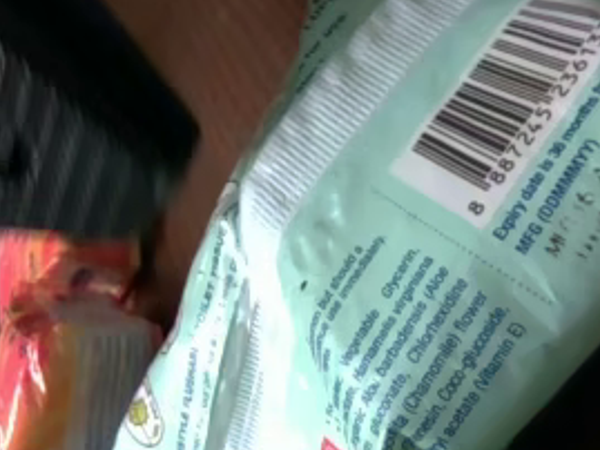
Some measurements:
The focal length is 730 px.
Question: Which lies at a shorter distance from the camera: point (x=458, y=208) or point (x=150, y=194)?
Answer: point (x=458, y=208)

Question: In terms of distance from the camera, does point (x=210, y=275) exceed point (x=496, y=426)? Return a boolean.
Answer: true

Question: What's the camera's distance to point (x=237, y=32)?
Answer: approx. 18.4 cm

Question: Depth-wise, which is further back, point (x=103, y=333) or point (x=436, y=384)?
Answer: point (x=103, y=333)

Question: Between point (x=458, y=208) and point (x=210, y=275), how far is it?
Answer: approx. 4.8 cm

